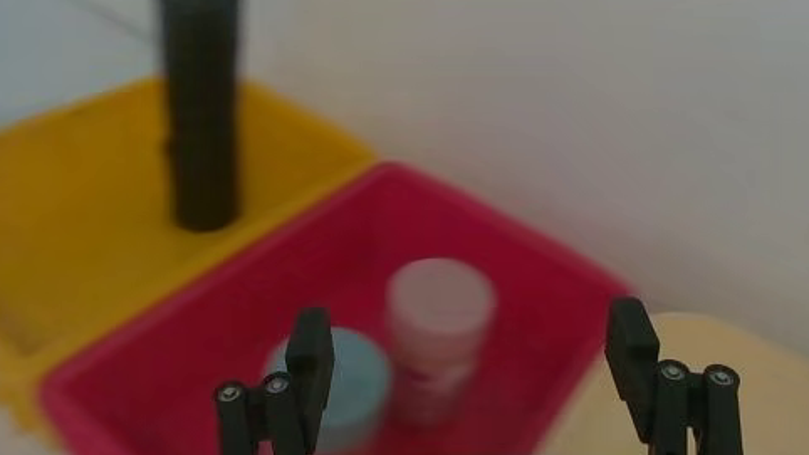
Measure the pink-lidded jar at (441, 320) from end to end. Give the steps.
Real size ≈ 8.9 cm
Opposite edges: (441, 259), (441, 420)
Size in pixels = 420 − 259 = 161 px
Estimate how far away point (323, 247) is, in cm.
41.2
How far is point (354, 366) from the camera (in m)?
0.288
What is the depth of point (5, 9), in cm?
66.7
